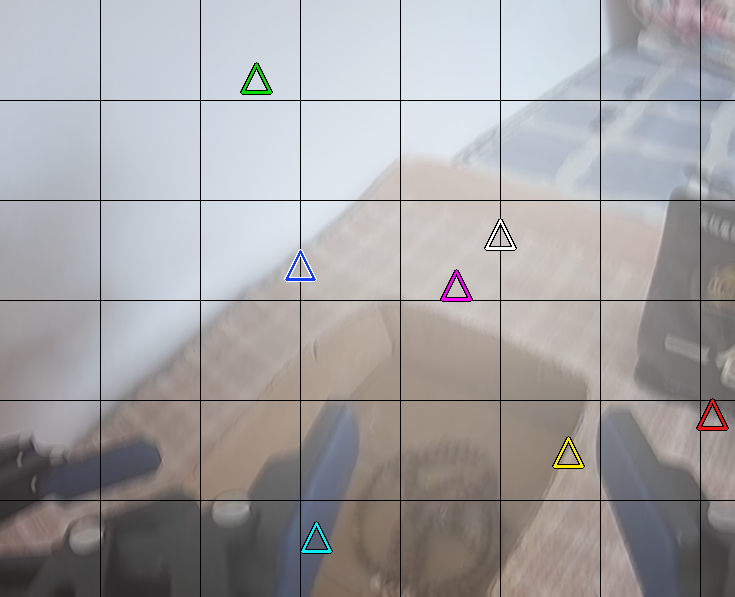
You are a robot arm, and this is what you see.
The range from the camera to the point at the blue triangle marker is 50.6 cm.
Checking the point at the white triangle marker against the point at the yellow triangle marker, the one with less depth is the point at the yellow triangle marker.
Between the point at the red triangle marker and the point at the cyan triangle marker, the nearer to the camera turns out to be the point at the cyan triangle marker.
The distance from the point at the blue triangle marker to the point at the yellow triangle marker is 33.3 cm.
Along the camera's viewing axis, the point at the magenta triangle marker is 44.5 cm out.
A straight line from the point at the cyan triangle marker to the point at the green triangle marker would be 41.9 cm long.
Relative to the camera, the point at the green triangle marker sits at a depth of 42.3 cm.
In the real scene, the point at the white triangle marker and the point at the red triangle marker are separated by 26.1 cm, point to point.
